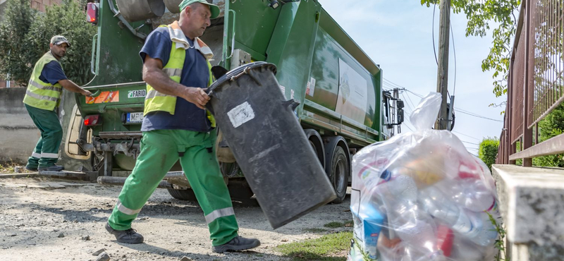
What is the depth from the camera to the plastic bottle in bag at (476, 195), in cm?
160.2
